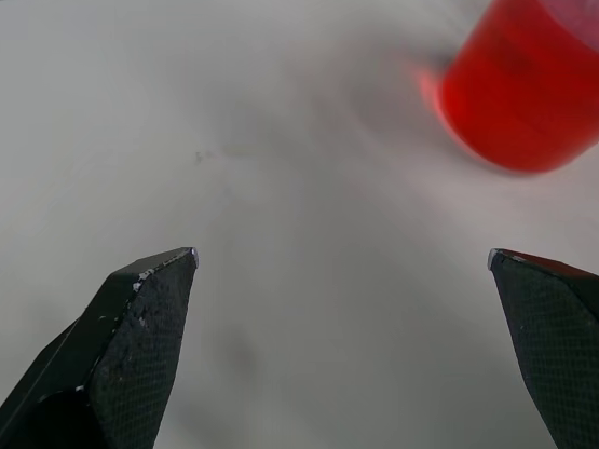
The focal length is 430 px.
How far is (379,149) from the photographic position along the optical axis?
0.696ft

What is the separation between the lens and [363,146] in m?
0.210

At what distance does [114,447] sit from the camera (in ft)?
0.202

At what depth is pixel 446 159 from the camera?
0.730 feet

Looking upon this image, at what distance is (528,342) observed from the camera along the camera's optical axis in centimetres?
8.4

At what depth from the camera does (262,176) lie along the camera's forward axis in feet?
0.617

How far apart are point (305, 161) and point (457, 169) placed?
0.082 m

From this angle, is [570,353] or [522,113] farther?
[522,113]

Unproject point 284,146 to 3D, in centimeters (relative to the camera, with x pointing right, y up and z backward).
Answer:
(-0.7, 3.6, -19.8)

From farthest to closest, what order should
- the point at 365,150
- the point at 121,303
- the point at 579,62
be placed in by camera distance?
the point at 365,150 > the point at 579,62 > the point at 121,303

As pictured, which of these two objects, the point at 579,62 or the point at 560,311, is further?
the point at 579,62

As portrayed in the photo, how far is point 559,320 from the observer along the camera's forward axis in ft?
0.244

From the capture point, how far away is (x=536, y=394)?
0.081 metres

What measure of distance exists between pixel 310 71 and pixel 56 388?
0.654 feet

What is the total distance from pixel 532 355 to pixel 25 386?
0.286ft

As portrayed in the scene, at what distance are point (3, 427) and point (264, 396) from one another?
8.3 cm

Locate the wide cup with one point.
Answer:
[541,75]

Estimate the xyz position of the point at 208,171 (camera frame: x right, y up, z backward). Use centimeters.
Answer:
(-3.9, 2.3, -18.4)
